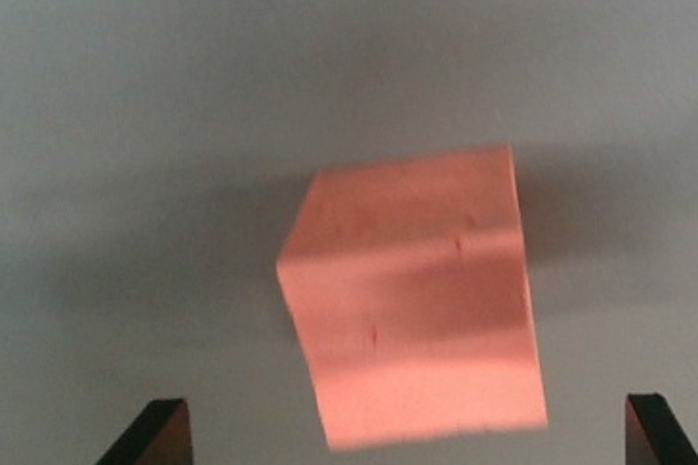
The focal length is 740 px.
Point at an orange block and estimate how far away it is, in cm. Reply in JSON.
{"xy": [418, 300], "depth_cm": 19.0}
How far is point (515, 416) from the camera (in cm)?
20.2
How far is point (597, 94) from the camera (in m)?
0.227
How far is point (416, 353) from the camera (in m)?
0.196
